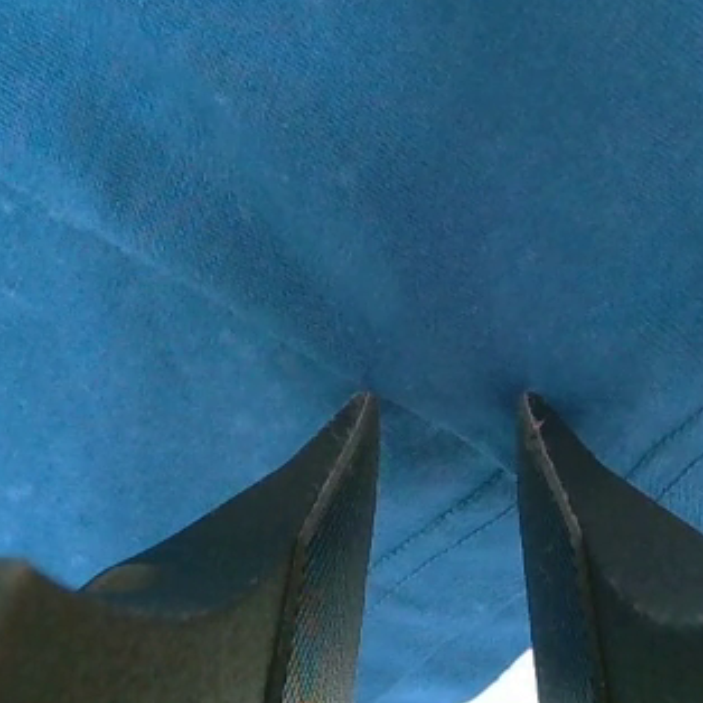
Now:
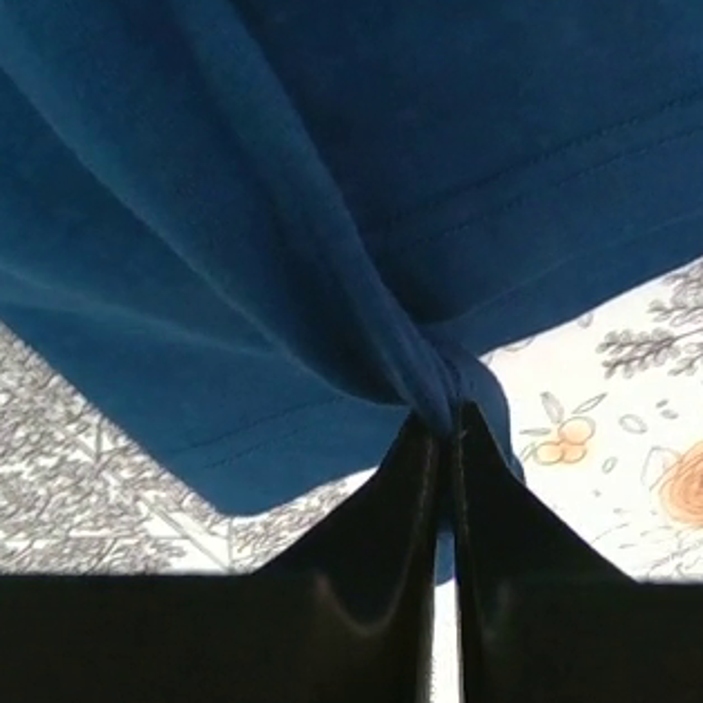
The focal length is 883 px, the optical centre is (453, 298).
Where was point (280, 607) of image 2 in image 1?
on the gripper
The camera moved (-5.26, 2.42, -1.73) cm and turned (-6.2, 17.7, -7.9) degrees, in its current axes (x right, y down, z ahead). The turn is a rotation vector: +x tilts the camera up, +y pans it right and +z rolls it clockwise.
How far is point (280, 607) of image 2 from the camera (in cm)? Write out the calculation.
Same point in image 1: it moves with the camera, so can't triangulate
Depth ≈ 3.3 cm
